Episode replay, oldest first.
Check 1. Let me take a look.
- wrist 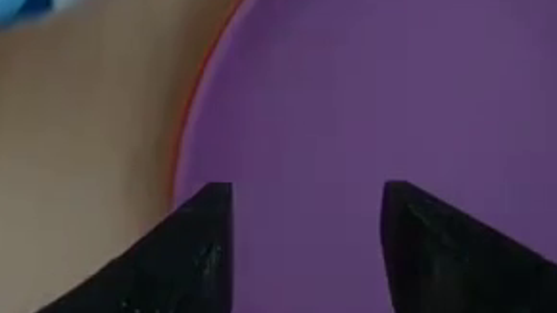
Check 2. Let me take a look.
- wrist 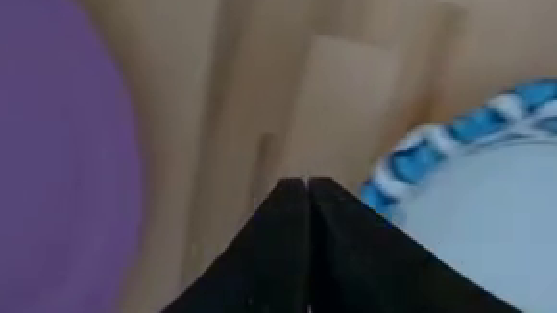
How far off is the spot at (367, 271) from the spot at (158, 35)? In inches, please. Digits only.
7.3

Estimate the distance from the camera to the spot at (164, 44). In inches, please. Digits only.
9.5

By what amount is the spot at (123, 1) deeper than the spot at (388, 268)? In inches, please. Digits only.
6.5

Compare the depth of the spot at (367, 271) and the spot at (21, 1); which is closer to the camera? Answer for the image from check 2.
spot at (367, 271)

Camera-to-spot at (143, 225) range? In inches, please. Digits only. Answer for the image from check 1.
7.8

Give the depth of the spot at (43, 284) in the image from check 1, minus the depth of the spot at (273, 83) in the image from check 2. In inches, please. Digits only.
-3.8

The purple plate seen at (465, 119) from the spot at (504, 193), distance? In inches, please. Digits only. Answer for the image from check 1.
1.4

